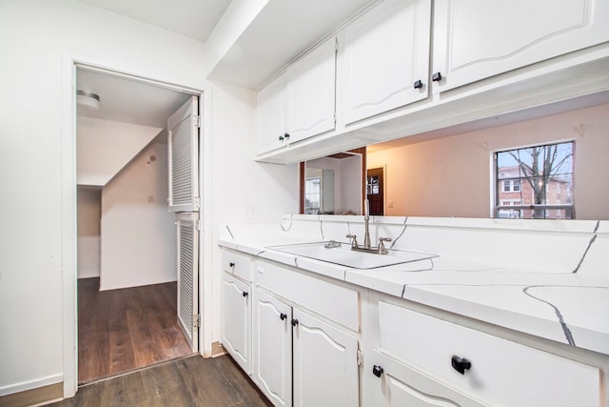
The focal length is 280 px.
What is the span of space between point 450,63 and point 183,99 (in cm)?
239

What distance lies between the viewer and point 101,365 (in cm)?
196

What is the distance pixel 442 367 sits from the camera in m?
0.74

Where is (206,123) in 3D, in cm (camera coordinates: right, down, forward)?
(-73, -60, 208)

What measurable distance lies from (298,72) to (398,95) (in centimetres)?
82

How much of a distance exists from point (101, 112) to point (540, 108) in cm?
377

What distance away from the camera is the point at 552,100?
97 centimetres

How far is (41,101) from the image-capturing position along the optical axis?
1.58m

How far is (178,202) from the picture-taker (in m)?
2.47

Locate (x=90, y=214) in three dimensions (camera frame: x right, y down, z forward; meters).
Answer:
(-3.37, 0.18, 4.36)

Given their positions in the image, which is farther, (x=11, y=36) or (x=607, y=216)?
(x=11, y=36)

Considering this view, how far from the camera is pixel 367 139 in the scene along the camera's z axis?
5.31ft

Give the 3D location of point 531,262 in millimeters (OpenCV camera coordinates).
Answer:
(830, 216, 1012)

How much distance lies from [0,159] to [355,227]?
2.00 metres

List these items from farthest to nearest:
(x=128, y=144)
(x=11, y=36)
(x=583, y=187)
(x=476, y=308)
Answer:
(x=128, y=144) → (x=11, y=36) → (x=583, y=187) → (x=476, y=308)

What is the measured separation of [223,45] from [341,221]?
1.36 metres

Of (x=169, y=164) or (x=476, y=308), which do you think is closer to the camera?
(x=476, y=308)

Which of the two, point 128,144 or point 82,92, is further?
point 128,144

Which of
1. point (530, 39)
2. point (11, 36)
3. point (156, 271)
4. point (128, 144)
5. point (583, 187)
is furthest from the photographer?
point (156, 271)

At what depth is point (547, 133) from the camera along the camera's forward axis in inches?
43.3

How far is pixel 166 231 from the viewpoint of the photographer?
4.30m

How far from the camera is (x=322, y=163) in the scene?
2193 millimetres

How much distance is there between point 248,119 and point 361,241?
4.45 feet
